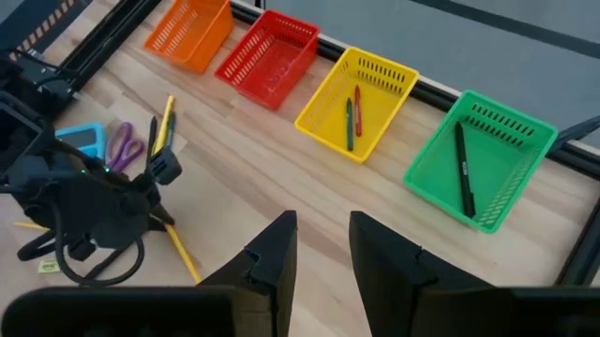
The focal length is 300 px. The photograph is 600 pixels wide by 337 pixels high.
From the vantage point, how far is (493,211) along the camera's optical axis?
0.362 metres

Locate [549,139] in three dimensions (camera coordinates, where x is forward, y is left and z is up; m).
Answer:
(0.345, -0.290, 0.036)

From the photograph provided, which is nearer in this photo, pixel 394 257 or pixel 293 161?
pixel 394 257

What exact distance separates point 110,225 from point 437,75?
1391mm

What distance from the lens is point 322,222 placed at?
16.86 inches

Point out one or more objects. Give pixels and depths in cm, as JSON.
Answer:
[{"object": "black pen", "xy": [463, 173], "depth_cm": 40.1}]

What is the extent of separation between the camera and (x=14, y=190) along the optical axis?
10.52 inches

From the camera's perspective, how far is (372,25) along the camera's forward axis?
1.513 metres

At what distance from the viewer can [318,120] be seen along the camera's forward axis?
465 millimetres

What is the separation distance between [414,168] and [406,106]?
0.121 meters

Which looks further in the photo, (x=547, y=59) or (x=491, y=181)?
(x=547, y=59)

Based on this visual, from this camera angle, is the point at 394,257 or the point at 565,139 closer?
the point at 394,257

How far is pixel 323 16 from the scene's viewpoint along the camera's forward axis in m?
1.602

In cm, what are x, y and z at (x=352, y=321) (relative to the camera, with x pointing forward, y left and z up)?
(37.6, -6.7, -18.8)

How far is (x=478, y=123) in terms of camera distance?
41.1cm

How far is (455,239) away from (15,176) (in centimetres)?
47.5

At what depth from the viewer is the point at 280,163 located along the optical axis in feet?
1.557

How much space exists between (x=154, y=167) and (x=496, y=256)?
0.454 metres
